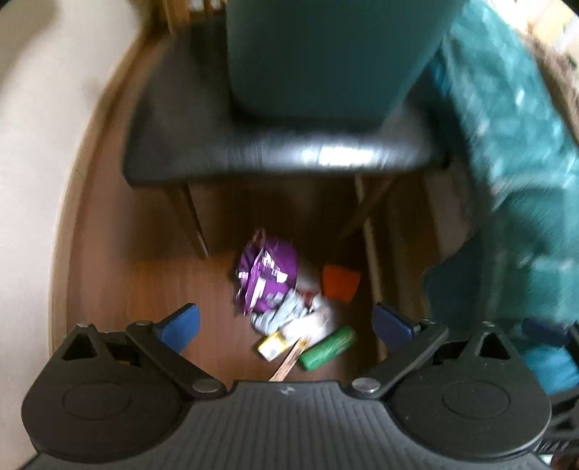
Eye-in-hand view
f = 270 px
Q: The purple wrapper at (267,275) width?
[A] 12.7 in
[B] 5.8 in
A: [B]
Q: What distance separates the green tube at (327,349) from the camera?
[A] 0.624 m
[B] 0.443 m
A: [A]
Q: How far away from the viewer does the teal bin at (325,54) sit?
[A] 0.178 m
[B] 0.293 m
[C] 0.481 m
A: [A]
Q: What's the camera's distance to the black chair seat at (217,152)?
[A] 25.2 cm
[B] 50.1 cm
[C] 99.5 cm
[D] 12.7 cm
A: [A]
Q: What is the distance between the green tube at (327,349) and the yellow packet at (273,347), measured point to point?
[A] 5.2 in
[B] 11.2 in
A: [A]
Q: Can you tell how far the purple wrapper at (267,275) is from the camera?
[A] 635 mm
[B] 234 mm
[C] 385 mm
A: [A]
